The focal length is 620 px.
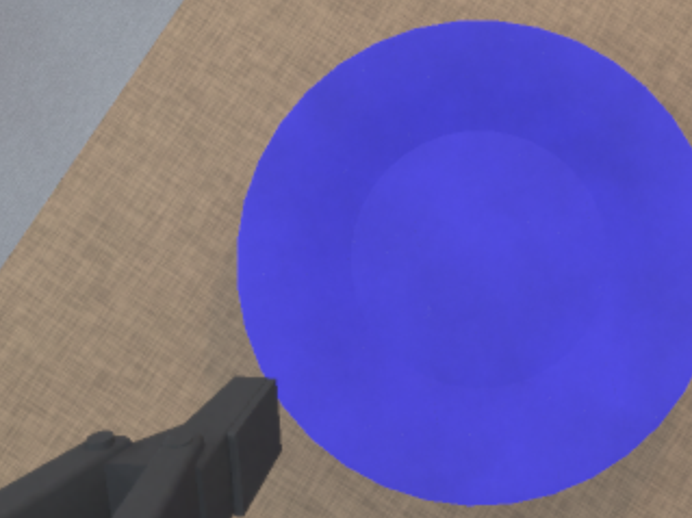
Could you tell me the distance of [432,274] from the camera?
27.2 centimetres

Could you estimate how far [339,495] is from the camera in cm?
28.3

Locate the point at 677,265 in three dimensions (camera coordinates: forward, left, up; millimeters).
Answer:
(242, -142, -3)

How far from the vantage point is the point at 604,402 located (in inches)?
9.82

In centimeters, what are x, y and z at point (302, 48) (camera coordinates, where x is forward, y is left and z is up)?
(28.7, 1.7, 9.6)

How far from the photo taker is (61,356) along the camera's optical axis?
0.998 ft

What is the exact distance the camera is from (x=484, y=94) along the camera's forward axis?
0.862 feet

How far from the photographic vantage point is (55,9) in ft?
3.530

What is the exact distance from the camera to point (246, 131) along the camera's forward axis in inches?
11.45

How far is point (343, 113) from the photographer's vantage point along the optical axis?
0.267 meters

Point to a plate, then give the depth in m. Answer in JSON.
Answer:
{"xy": [478, 263], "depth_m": 0.269}
